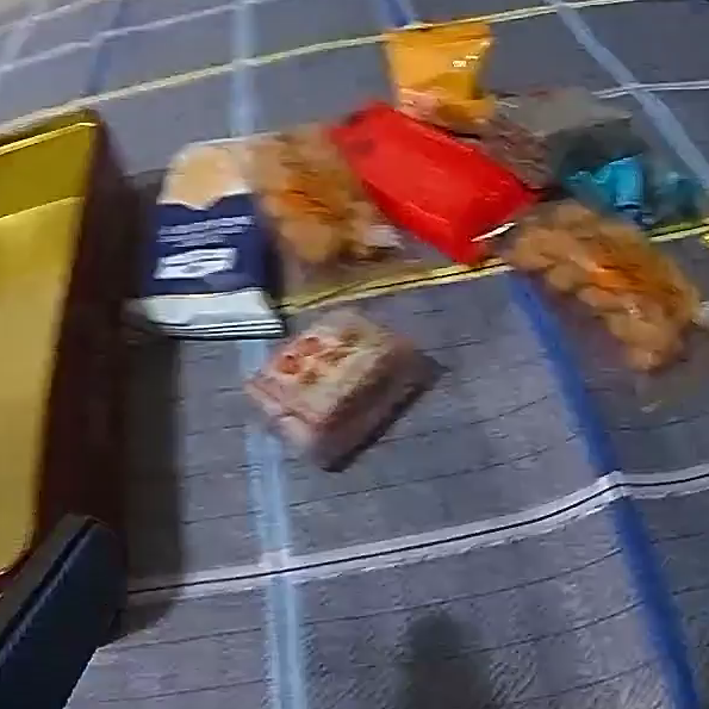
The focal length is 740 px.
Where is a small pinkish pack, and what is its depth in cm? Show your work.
Pixel: (339, 383)
Edges: (282, 437), (390, 330)
Apparent size = √((390 − 282)² + (437 − 330)²) = 152 px
True size ≈ 4.9 cm
Distance from the camera = focal length × true size ÷ apparent size = 740 × 4.9 ÷ 152 = 23.9 cm
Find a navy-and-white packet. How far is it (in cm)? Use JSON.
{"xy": [210, 249], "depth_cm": 28.8}
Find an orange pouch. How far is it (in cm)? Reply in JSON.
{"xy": [440, 70], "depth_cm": 34.4}
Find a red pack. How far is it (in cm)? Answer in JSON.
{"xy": [434, 178], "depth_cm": 31.6}
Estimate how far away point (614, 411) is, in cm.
23.2
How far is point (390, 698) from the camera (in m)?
0.172
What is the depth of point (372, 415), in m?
0.235
